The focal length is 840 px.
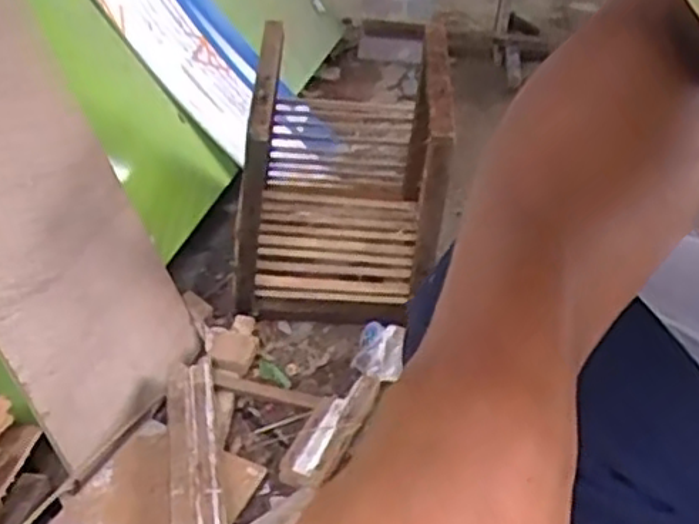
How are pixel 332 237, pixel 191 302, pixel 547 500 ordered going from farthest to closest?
pixel 332 237 → pixel 191 302 → pixel 547 500

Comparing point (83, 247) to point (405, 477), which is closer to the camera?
point (405, 477)

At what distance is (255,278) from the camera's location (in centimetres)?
131.3

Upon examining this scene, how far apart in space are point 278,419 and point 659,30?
2.888ft

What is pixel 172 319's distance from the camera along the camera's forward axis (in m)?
1.22

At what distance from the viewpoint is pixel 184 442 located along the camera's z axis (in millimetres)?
1009

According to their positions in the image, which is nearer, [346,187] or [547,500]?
[547,500]

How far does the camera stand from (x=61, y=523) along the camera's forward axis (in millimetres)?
910

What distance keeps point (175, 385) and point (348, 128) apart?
0.64 meters

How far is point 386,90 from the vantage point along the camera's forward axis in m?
2.32

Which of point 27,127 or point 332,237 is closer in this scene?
point 27,127

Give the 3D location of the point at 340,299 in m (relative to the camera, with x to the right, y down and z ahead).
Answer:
(-0.014, 0.060, 1.353)

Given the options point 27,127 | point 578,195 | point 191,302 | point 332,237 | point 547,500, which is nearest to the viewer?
point 547,500

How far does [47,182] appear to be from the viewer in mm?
1016

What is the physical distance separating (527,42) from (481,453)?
2.36 metres

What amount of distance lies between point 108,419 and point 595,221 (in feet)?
2.91

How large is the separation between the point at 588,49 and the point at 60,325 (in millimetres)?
794

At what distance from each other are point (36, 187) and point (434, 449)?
34.41 inches

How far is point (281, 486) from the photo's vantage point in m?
1.06

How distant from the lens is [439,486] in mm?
211

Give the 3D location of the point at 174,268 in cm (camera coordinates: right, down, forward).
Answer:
(-28.1, 1.0, 134.1)

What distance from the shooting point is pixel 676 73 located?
1.116 feet

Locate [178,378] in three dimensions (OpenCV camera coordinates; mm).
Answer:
(-225, 153, 1100)
